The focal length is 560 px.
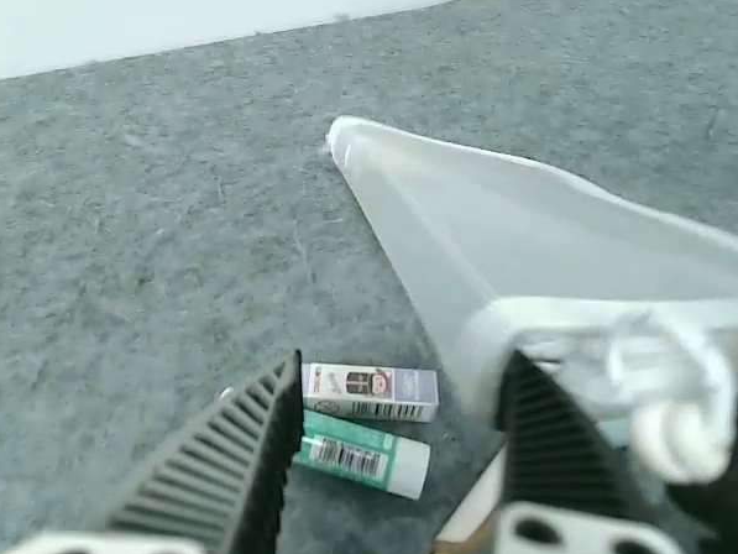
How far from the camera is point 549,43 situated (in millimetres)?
351

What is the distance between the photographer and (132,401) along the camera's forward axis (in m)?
0.213

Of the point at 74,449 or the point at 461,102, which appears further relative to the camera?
the point at 461,102

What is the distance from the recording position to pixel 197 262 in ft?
0.822

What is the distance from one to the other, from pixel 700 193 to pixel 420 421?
183 millimetres

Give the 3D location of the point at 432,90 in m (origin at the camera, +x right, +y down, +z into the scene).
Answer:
(0.037, -0.108, 0.325)

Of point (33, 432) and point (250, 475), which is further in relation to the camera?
point (33, 432)

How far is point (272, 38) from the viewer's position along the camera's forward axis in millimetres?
355

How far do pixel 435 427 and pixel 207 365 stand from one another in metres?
0.093

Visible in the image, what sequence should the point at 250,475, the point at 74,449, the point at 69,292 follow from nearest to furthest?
the point at 250,475 < the point at 74,449 < the point at 69,292

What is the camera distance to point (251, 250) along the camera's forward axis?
0.834ft

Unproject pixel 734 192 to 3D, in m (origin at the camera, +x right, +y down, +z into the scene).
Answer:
(0.179, -0.041, 0.276)

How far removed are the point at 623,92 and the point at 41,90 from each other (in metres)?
0.336

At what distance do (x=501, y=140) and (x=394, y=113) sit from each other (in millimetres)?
61

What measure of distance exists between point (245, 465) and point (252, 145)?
0.234 meters

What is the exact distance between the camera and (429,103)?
0.319m

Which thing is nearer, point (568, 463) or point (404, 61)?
point (568, 463)

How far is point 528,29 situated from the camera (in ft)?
1.187

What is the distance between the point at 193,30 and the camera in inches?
14.68

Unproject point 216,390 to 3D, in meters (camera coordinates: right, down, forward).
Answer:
(-0.059, 0.044, 0.215)

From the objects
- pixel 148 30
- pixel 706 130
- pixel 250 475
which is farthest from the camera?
pixel 148 30

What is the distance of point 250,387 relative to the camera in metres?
0.108
